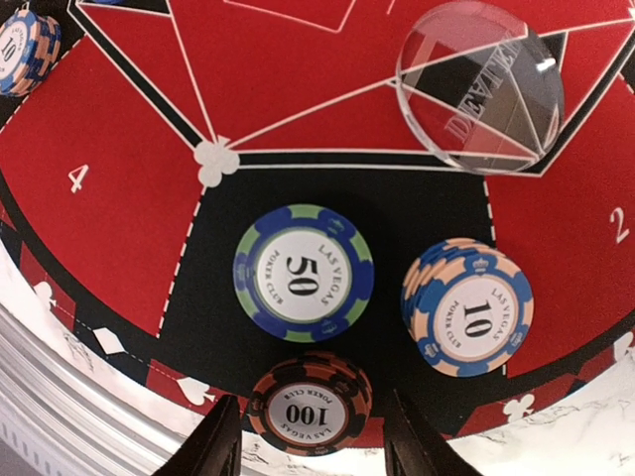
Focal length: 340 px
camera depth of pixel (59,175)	116 mm
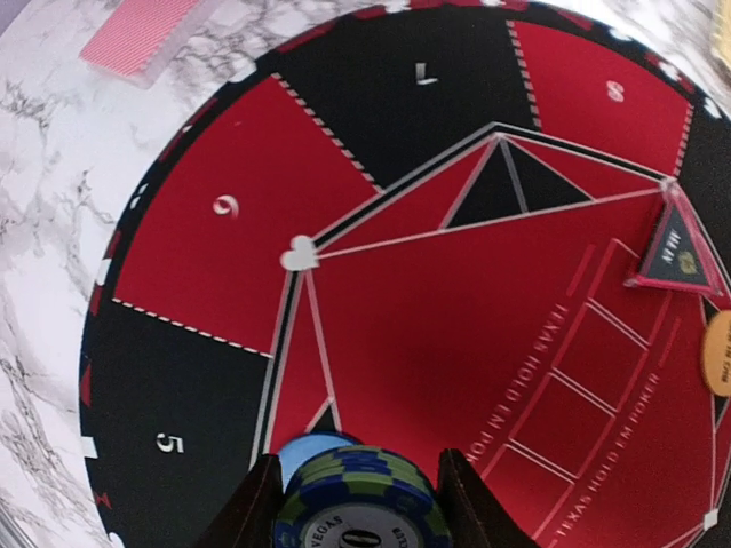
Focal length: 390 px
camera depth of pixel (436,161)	176 mm
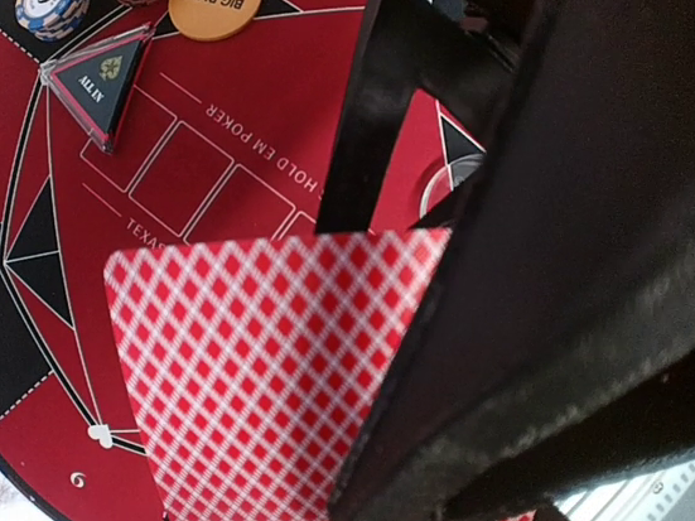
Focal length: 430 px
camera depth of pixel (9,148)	182 mm
